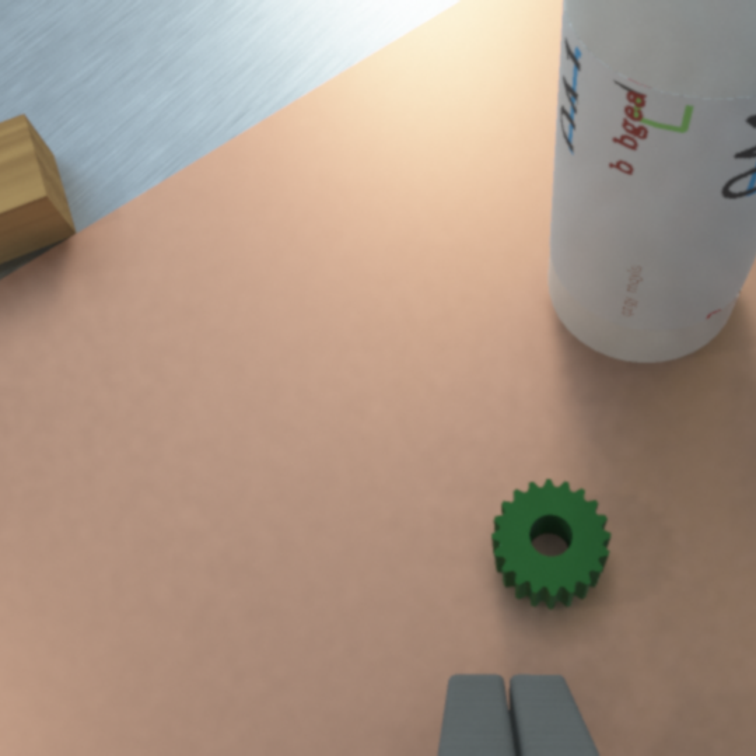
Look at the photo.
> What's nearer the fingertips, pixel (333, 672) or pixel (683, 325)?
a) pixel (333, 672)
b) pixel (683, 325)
a) pixel (333, 672)
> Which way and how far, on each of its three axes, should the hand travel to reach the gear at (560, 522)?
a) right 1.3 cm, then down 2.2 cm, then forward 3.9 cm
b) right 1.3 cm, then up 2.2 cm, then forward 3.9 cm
b) right 1.3 cm, then up 2.2 cm, then forward 3.9 cm
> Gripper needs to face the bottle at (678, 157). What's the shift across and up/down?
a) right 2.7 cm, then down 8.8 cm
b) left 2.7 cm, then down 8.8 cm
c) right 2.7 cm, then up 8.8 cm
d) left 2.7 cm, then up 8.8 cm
c) right 2.7 cm, then up 8.8 cm
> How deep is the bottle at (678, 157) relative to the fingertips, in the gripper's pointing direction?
1.0 cm
